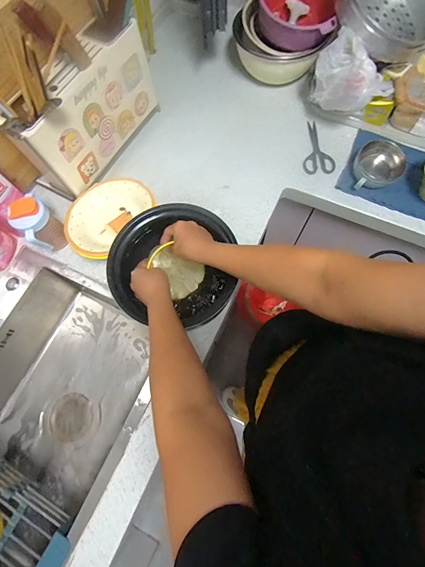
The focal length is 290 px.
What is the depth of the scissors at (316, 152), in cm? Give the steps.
Edges: (313, 121), (313, 175)
Physical span parallel to the image plane ~ 14.2 cm
Apparent span = 175 - 121 = 54 px
Depth = focal length * physical span / apparent span = 290 * 14.2 / 54 = 76.3 cm
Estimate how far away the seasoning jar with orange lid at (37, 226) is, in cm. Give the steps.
Edges: (13, 201), (63, 248)
Physical span parallel to the image plane ~ 15.0 cm
Apparent span = sqrt((63 - 13)**2 + (248 - 201)**2) = 69 px
Depth = focal length * physical span / apparent span = 290 * 15.0 / 69 = 63.0 cm
